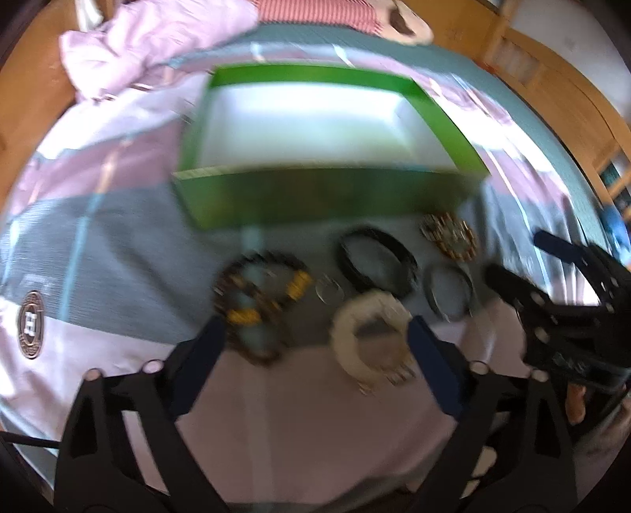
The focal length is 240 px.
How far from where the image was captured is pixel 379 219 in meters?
0.23

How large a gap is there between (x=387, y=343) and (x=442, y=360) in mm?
109

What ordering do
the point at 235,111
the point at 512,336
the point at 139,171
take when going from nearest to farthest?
the point at 512,336 < the point at 139,171 < the point at 235,111

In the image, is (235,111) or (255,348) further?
(235,111)

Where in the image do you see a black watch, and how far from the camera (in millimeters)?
(376, 262), 209 millimeters

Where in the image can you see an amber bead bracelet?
[450,236]

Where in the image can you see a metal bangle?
[450,292]

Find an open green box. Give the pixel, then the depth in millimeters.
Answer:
[323,197], 185 millimeters

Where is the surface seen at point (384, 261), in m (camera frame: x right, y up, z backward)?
(0.062, -0.009, -0.211)

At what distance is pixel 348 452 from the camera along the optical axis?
13.4cm

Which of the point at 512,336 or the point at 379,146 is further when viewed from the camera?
the point at 379,146

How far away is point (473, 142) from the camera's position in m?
0.34

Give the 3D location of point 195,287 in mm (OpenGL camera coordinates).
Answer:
(-96, -29, -176)

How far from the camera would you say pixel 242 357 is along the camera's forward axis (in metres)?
0.16

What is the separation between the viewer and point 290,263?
19.6 cm

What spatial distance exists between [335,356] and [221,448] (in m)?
0.12

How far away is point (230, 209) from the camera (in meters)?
0.18

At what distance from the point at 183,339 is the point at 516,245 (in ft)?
1.29

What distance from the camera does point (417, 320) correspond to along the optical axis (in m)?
0.10

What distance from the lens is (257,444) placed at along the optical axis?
0.426ft

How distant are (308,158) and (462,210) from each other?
0.19 meters

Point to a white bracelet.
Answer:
[370, 339]

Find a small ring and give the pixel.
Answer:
(329, 290)
